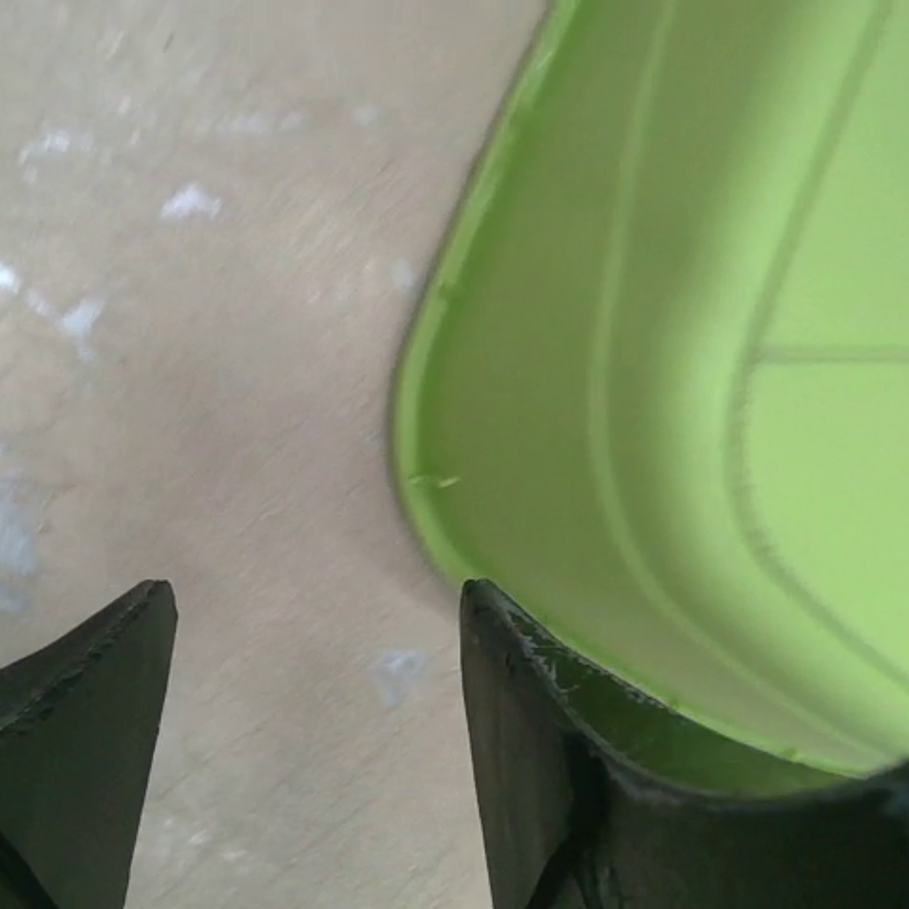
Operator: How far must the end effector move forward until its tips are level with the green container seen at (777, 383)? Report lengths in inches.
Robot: Approximately 1.4 in
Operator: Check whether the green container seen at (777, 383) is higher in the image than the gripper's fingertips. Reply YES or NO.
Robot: YES
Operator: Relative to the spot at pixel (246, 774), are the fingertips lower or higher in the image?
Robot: Higher
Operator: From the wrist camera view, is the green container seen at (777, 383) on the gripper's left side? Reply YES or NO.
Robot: NO
